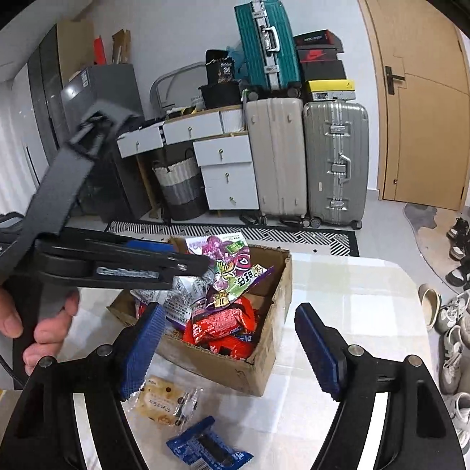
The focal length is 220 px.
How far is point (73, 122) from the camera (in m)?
1.61
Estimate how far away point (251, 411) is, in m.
0.23
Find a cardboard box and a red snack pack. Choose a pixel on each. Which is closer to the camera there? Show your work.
Cardboard box: pixel (248, 376), depth ≈ 19.4 cm
Red snack pack: pixel (208, 327), depth ≈ 23.0 cm
Depths: 19.4 < 23.0
Closer to the camera: cardboard box
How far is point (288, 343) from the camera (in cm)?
30.5
